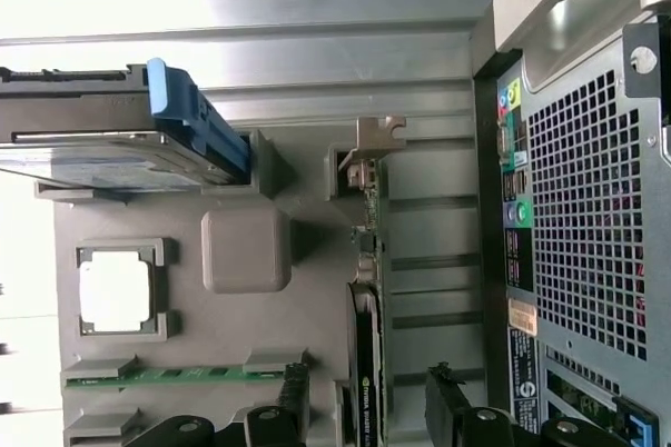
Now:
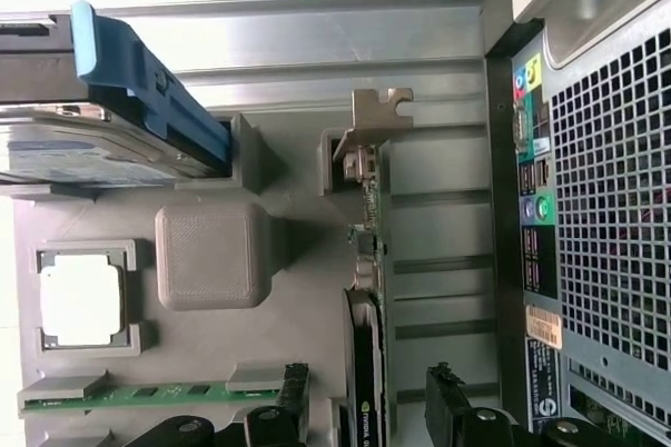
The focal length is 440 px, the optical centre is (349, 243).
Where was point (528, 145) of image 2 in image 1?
[510, 157]
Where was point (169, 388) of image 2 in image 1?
[192, 370]
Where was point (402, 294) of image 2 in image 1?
[398, 288]
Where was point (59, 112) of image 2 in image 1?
[130, 138]
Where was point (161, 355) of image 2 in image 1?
[185, 341]
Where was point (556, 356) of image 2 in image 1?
[536, 344]
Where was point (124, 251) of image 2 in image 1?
[153, 249]
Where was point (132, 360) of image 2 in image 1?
[159, 345]
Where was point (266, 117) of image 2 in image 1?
[279, 130]
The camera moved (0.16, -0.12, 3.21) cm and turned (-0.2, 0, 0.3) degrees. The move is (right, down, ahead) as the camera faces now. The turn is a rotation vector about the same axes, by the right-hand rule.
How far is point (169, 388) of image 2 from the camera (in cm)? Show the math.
Match in image 1: (192, 370)
Lens distortion: small
With the camera's turn undone = (192, 370) rotated by (0.2, 0, -0.3) degrees = (193, 369)
Disparity in x = 193 - 169 = 24 px
Pixels from centre = 193 - 349 = -156 px
Depth = (focal length * move right - pixels from centre * move ahead) / disparity = (440 * 0.16 - (-156) * 3.21) / 24 = (70.4 - (-500.76)) / 24 = 571.16 / 24 = 23.8 cm
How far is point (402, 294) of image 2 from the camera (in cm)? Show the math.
Match in image 1: (398, 288)
Lens distortion: small
With the camera's turn undone = (398, 288) rotated by (0.2, 0, -0.3) degrees = (398, 286)
Disparity in y = 286 - 294 = -8 px, too small to triangulate
Depth ≈ 26.6 cm
